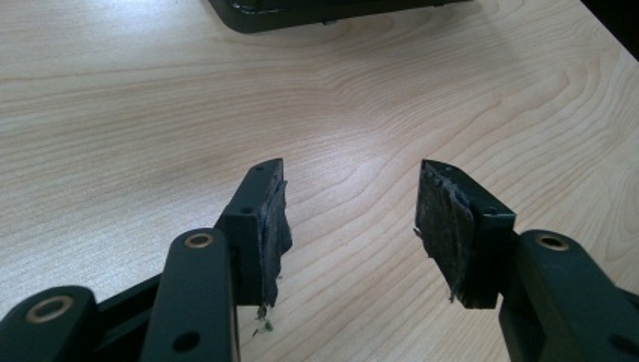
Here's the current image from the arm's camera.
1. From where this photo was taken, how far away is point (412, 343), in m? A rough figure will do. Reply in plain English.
The camera sees point (412, 343) at a depth of 0.14m.
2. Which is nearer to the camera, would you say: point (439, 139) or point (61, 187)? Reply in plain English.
Measured from the camera, the closer of point (439, 139) and point (61, 187) is point (61, 187).
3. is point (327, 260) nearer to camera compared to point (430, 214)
No
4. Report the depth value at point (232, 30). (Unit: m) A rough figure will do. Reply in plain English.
The camera is separated from point (232, 30) by 0.18m.
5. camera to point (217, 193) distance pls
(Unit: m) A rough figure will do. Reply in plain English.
The z-distance from the camera to point (217, 193) is 0.14m.
